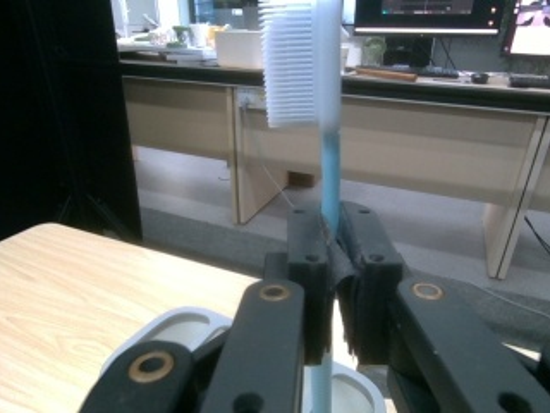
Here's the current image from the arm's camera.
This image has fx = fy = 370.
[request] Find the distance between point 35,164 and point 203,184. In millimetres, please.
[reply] 1109
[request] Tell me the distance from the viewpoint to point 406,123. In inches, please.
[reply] 54.5
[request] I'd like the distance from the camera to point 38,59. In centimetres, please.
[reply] 118.8
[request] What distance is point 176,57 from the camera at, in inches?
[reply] 64.1
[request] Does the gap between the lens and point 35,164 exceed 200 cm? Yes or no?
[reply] No
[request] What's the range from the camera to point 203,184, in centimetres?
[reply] 236.2
